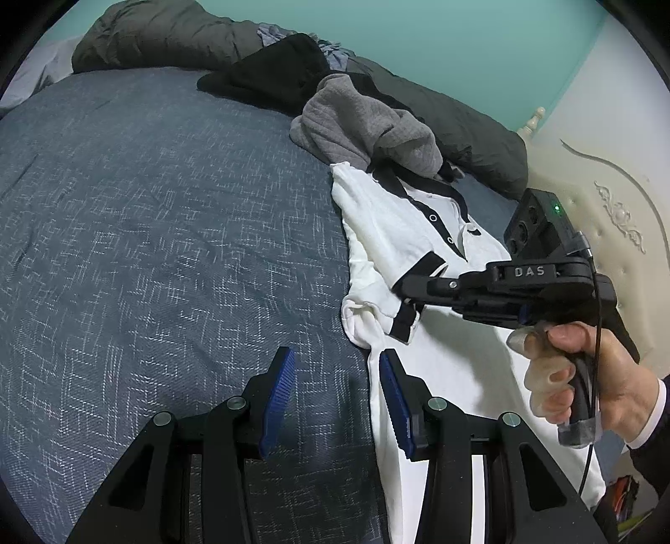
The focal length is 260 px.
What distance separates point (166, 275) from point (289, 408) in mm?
127

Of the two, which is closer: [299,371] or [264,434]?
[264,434]

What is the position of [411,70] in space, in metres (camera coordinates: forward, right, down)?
(0.814, 0.331, -0.933)

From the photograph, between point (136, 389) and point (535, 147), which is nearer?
point (136, 389)

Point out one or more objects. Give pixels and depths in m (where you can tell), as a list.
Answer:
- black garment [272,70]: 0.430 m
- cream padded headboard [606,176]
- white polo shirt [418,226]
- blue bedcover [146,230]: 0.169 m
- dark rolled quilt [167,37]
- grey knit sweater [364,121]: 0.358 m

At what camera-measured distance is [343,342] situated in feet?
0.65

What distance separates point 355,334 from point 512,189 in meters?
1.30

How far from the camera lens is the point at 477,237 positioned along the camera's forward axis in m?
0.49

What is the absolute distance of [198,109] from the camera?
0.35 m

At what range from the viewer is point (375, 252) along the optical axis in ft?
0.82

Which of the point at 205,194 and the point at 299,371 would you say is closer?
the point at 299,371

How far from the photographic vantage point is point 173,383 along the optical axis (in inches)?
4.80

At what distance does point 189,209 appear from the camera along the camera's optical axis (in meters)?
0.21

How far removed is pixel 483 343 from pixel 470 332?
25 mm

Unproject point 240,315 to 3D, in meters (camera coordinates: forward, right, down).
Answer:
(0.173, -0.067, 0.023)

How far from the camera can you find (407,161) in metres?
0.44

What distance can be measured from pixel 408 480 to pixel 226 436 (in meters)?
0.15

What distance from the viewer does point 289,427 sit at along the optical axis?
14.4 cm
